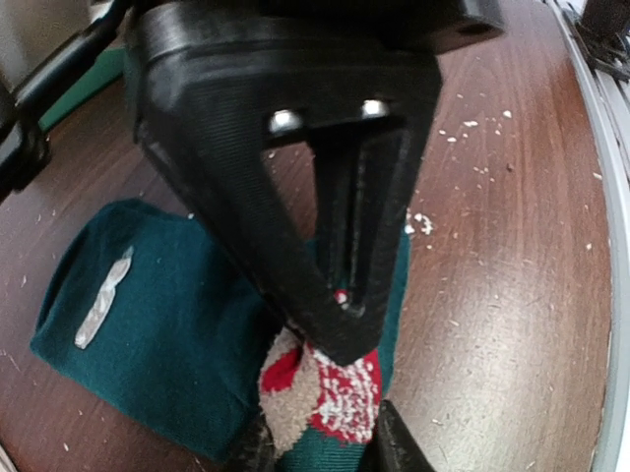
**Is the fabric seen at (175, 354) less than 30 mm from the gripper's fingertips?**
Nope.

